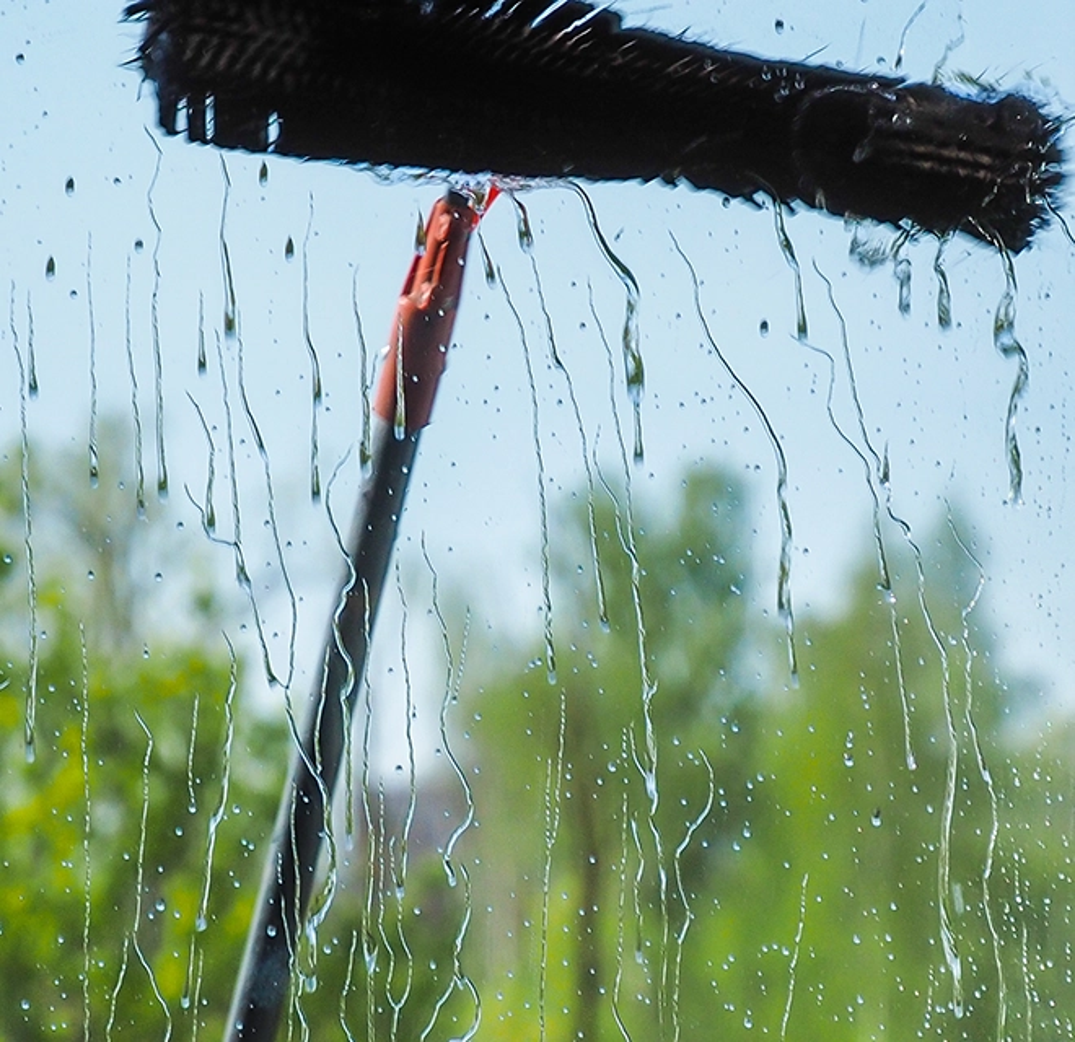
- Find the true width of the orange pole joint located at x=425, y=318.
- I'd estimate 2.5 cm.
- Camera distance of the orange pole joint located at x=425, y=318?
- 85.2 cm, roughly.
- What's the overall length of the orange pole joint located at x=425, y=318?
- Roughly 10.7 cm at its longest.
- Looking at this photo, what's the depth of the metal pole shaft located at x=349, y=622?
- 83.4 cm.
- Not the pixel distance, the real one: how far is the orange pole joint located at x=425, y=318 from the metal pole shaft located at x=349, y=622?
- approx 13.7 cm
